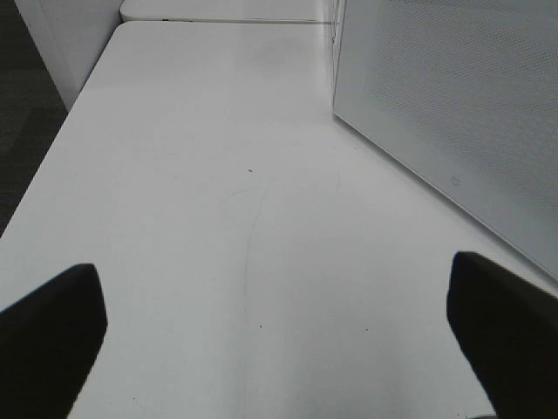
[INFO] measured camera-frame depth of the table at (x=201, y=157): 51.4 centimetres
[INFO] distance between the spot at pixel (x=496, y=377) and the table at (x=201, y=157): 44.4 centimetres
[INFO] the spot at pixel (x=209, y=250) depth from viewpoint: 42.9 centimetres
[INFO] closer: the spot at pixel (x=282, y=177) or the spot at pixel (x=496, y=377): the spot at pixel (x=496, y=377)
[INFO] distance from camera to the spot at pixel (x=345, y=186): 48.2 centimetres
